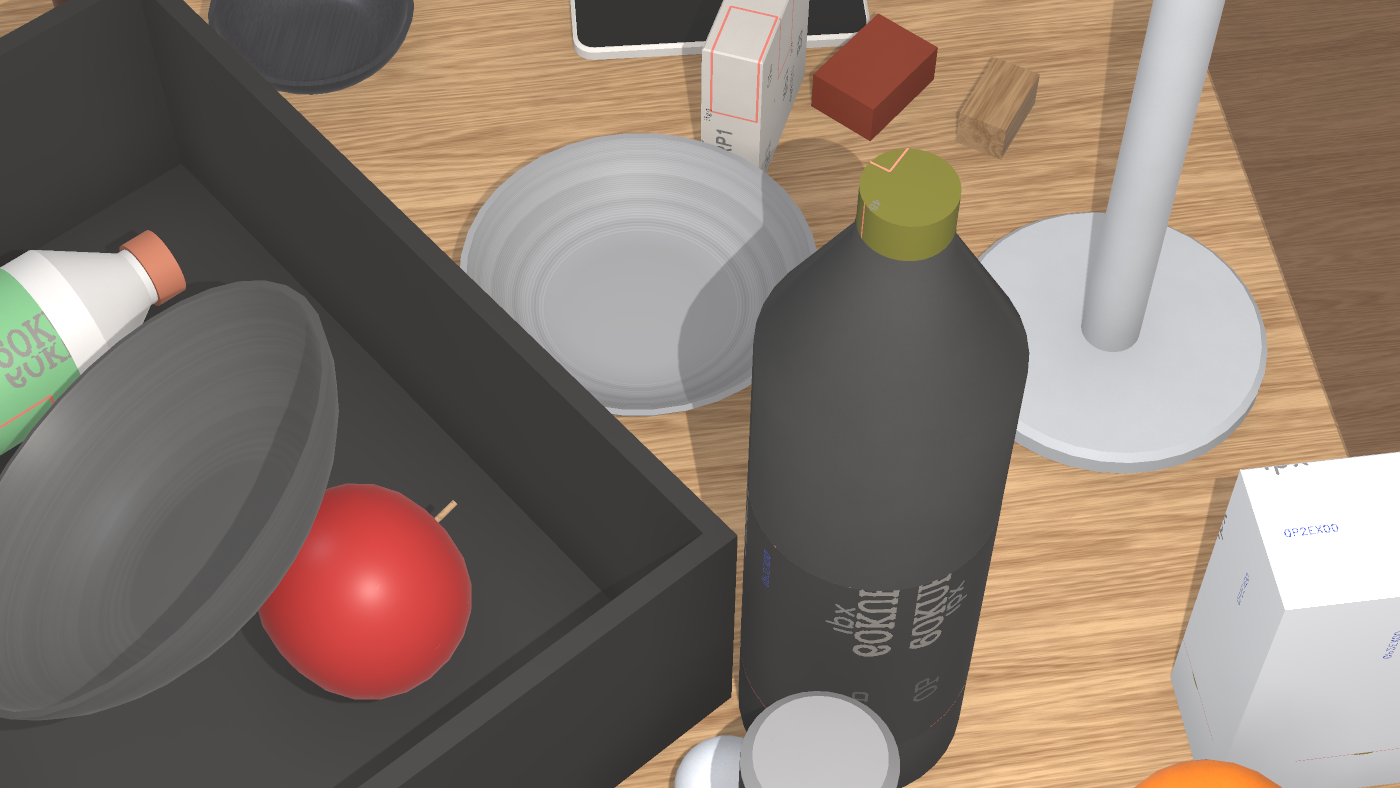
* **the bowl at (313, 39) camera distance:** 46.0in
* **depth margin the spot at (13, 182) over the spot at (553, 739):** 7.1in
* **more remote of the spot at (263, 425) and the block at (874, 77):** The block at (874, 77)
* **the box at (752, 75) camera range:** 41.6in
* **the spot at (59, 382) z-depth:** 39.4in
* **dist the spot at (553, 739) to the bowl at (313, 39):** 17.1in
